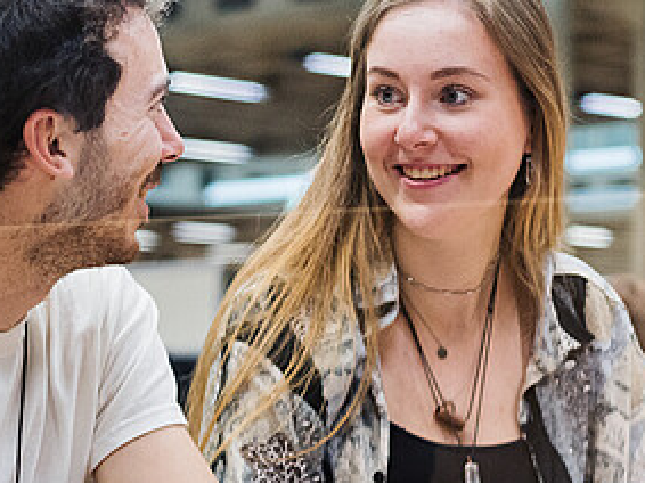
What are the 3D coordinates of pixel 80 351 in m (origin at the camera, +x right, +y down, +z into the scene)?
(-0.23, 0.11, 1.80)

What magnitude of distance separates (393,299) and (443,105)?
0.69ft

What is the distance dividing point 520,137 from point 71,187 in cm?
46

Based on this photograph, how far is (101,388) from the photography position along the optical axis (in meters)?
1.80

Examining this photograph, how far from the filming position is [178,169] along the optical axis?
2053 mm

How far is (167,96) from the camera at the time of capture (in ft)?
6.57

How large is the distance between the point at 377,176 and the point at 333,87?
0.14 meters

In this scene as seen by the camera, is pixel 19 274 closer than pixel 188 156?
Yes

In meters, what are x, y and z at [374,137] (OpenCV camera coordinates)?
(0.06, -0.11, 1.97)

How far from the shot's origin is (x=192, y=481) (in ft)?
5.85

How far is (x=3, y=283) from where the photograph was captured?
1.73 meters

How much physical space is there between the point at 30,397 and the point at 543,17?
2.29ft

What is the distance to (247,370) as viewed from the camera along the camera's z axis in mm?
1923

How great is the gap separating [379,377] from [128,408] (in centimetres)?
27

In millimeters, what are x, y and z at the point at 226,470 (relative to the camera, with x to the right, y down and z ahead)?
(-97, 232, 1874)

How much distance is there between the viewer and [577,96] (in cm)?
197

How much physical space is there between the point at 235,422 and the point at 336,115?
0.36 m

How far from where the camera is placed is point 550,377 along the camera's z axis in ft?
6.33

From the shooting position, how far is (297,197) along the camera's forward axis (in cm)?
204
